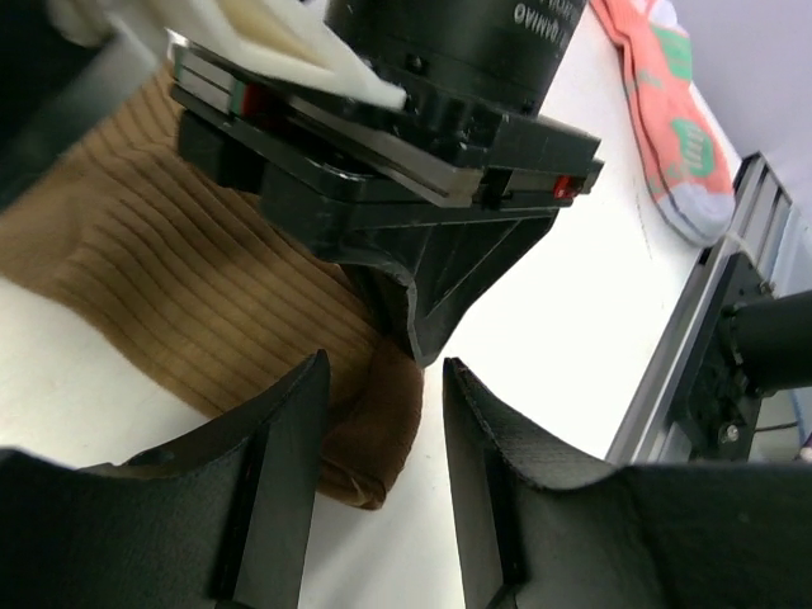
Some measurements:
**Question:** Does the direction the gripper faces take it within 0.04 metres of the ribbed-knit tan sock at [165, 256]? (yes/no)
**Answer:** no

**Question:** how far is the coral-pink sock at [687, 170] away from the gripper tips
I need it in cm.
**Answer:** ~33.6 centimetres

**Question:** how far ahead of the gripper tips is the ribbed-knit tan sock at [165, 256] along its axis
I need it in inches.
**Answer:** ~1.2 inches

